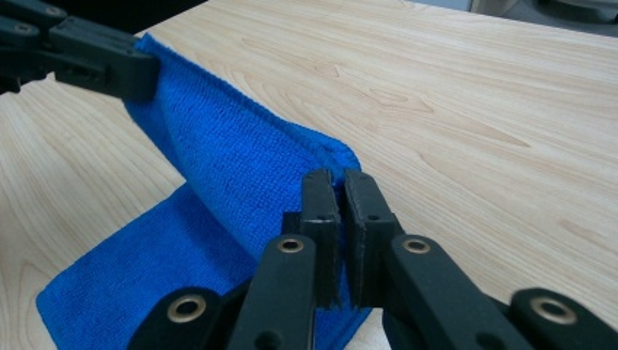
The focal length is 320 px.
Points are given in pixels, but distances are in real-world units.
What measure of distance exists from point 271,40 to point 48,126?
0.830 feet

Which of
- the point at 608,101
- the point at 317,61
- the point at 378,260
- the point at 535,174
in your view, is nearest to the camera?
the point at 378,260

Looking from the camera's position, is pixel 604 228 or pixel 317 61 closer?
pixel 604 228

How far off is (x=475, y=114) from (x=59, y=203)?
33.1cm

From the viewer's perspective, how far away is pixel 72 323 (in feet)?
0.569

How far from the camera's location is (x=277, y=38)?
14.95 inches

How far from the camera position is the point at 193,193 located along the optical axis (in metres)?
0.225

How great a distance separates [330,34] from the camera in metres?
0.371

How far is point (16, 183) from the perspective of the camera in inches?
10.37

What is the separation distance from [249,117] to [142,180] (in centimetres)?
16.4

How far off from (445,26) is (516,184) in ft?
0.747

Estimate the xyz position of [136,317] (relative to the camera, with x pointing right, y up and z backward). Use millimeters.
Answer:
(-95, -79, -173)

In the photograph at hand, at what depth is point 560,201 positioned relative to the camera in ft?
0.623

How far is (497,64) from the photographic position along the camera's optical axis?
29.0 cm

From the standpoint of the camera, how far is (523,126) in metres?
0.236

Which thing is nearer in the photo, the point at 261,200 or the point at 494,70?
the point at 261,200

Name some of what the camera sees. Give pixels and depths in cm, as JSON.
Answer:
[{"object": "blue cloth", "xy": [232, 168], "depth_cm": 12.8}]

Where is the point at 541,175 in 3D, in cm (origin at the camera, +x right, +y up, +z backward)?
(15.2, -0.1, -20.4)
